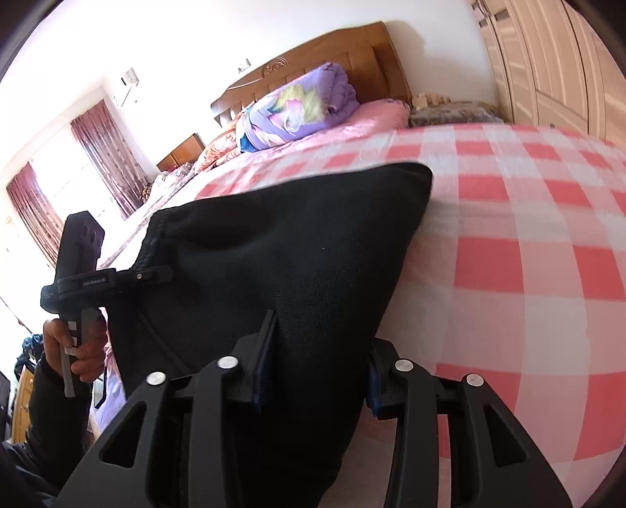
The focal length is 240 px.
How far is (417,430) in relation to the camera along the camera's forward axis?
48 mm

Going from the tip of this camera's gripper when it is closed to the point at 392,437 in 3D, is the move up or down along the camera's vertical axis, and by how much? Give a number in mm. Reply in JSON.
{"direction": "down", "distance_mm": 61}

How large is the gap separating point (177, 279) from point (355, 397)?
0.19 m

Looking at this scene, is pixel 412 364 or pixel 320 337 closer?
pixel 412 364

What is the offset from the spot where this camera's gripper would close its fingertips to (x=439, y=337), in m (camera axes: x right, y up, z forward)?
(0.077, -0.012, 0.004)

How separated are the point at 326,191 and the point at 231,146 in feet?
5.12

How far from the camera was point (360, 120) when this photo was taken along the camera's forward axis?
1.02 metres

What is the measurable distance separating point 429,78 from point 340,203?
1.65 meters

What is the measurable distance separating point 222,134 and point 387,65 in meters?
1.24

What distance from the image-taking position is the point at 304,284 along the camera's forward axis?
0.428ft

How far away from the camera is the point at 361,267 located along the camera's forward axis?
5.08 inches

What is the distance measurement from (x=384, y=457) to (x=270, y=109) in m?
1.38

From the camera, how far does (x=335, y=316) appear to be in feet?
0.37

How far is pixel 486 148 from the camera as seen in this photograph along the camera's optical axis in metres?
0.25

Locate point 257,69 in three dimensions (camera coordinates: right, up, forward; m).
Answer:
(-0.459, 1.533, 1.456)

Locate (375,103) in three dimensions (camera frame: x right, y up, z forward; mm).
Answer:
(366, 944, 1203)

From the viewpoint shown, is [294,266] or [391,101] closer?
[294,266]

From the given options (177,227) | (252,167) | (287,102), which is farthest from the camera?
(287,102)

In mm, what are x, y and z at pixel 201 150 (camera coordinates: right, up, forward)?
(-1389, 1343, 2514)

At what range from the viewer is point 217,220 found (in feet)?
0.76

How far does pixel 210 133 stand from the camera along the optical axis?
89.80 inches

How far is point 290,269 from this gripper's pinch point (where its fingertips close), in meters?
0.04

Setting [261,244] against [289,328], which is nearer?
[289,328]

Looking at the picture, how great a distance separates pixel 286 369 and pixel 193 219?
0.688ft

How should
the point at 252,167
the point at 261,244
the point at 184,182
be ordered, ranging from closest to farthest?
the point at 261,244 → the point at 252,167 → the point at 184,182

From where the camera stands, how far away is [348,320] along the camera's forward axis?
11.2 centimetres

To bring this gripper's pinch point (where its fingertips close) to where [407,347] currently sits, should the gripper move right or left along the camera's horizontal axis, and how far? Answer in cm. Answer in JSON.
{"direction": "right", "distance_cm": 5.7}
